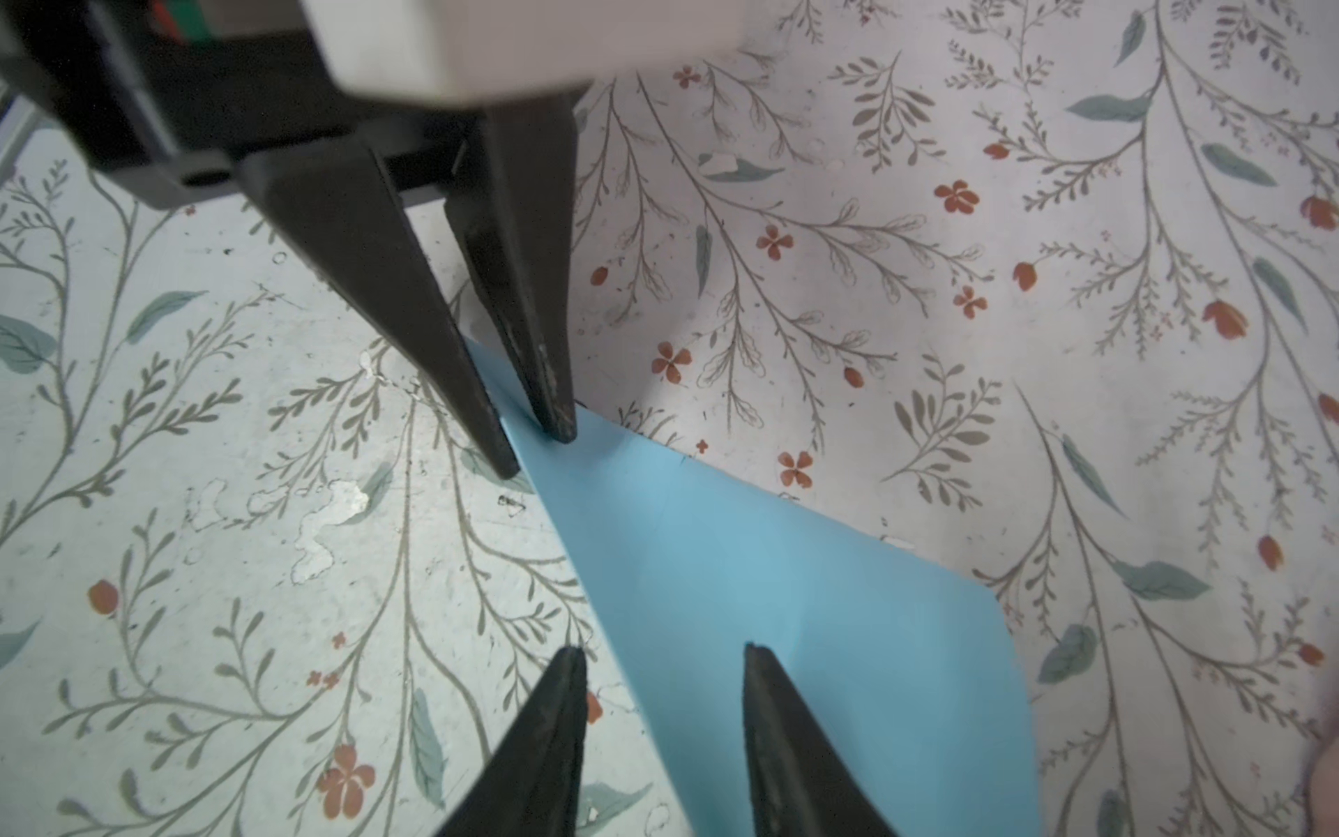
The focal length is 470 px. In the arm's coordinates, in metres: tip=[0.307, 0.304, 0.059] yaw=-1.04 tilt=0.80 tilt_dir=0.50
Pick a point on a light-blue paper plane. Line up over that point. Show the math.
Light-blue paper plane: at (708, 565)
Where the gripper would land: (656, 646)
Error right in the picture ≈ 0.015 m
Error up in the picture ≈ 0.020 m
Picture right, in the arm's axes = (cos(yaw), sin(yaw)) = (cos(-1.04), sin(-1.04)) = (0.506, -0.862)
Picture up, in the arm's axes = (-sin(yaw), cos(yaw)) = (0.862, 0.506)
Move = error right * picture right + error up * picture up = 0.015 * (0.506, -0.862) + 0.020 * (0.862, 0.506) = (0.025, -0.003) m
Target = tip + move = (0.307, 0.304) + (0.025, -0.003) = (0.332, 0.301) m
Distance to move = sqrt(0.025^2 + (-0.003)^2) = 0.025 m
Already lined up (within 0.02 m)? 0.025 >= 0.02, so no
